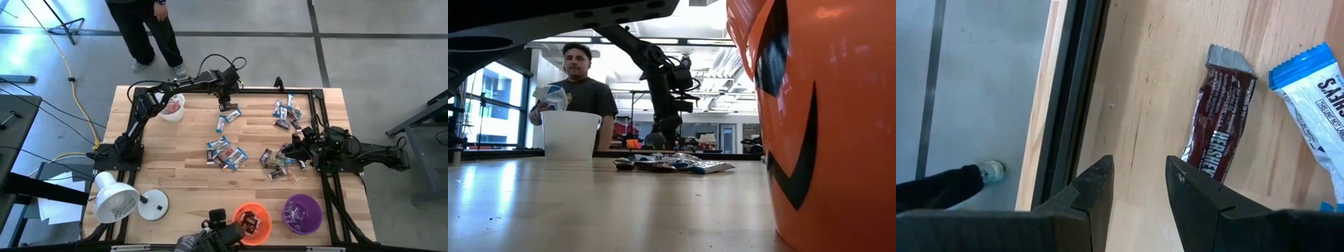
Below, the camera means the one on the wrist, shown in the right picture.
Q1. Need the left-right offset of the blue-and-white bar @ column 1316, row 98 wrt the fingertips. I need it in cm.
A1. right: 8.5

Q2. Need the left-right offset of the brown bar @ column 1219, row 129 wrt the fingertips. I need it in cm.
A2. right: 4.4

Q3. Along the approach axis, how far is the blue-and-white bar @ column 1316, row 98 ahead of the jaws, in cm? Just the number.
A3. 1.1

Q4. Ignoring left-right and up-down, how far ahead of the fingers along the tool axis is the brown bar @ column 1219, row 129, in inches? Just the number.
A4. 0.8

